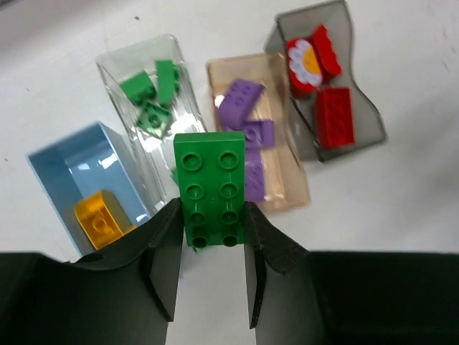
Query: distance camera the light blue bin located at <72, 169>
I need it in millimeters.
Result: 322
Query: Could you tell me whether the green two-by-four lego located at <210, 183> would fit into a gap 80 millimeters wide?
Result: Yes.
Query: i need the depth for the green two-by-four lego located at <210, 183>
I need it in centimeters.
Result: 13.3
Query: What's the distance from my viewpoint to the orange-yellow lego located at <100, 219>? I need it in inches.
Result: 11.2
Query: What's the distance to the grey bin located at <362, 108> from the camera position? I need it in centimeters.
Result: 31.5
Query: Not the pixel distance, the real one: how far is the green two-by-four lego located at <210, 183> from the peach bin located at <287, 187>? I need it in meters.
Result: 0.237
